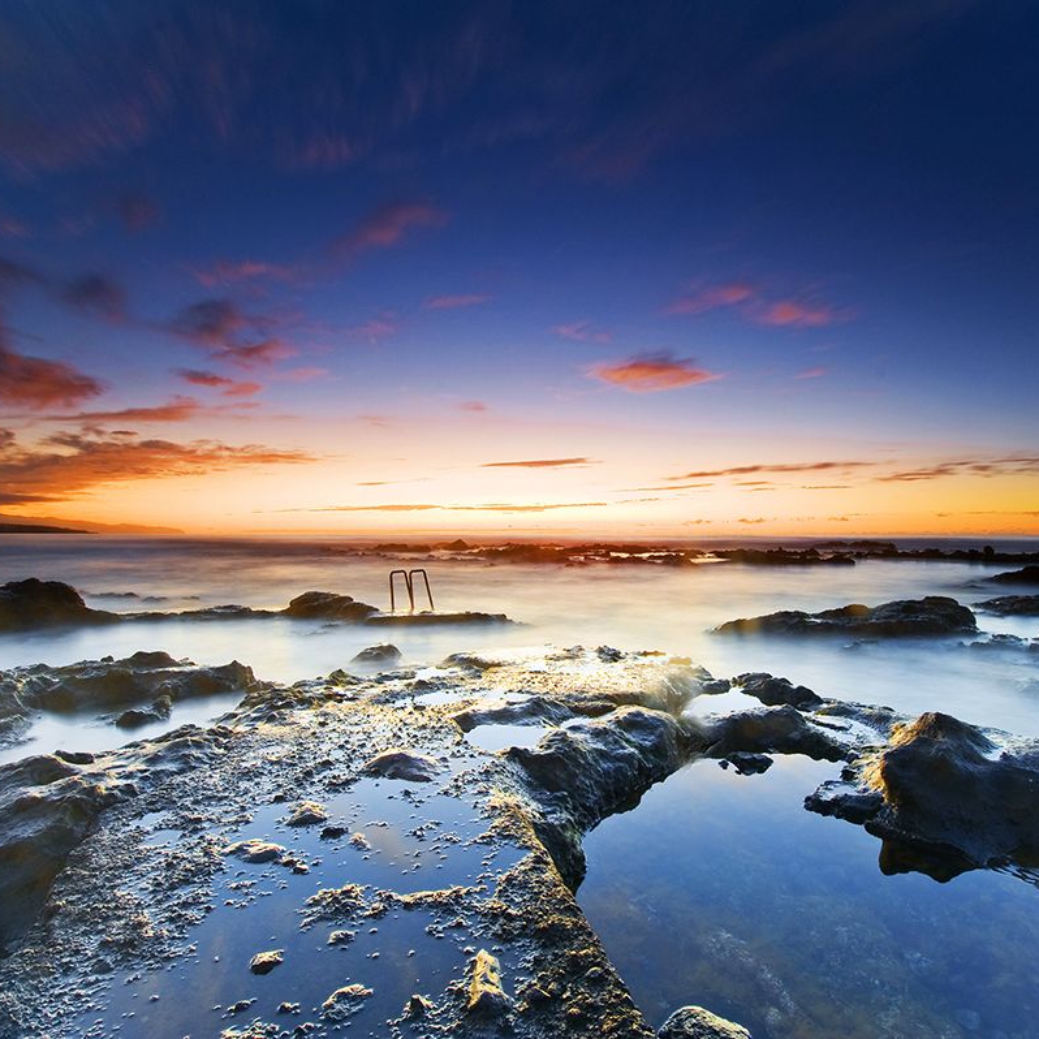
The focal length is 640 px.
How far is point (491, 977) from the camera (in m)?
2.79
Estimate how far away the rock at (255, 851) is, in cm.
391.4
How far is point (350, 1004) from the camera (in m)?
2.77
